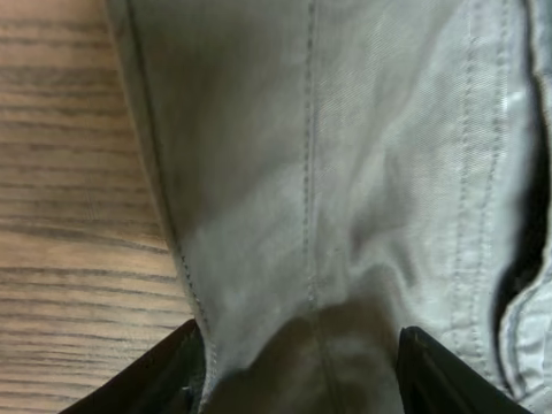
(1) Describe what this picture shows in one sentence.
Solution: A grey garment-like piece of cloth with stitched seams lies on a wooden surface with visible grain, with two dark gripper fingers reaching in from the bottom edge.
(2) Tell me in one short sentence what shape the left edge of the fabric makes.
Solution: It makes a nearly straight, slanted line.
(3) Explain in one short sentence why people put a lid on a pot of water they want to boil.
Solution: A lid traps heat and steam, so the water boils faster.
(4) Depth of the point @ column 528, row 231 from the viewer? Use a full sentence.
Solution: The camera sees the point @ column 528, row 231 at a depth of 11.1 centimeters.
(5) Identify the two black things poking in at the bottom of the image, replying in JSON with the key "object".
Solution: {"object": "gripper fingers"}
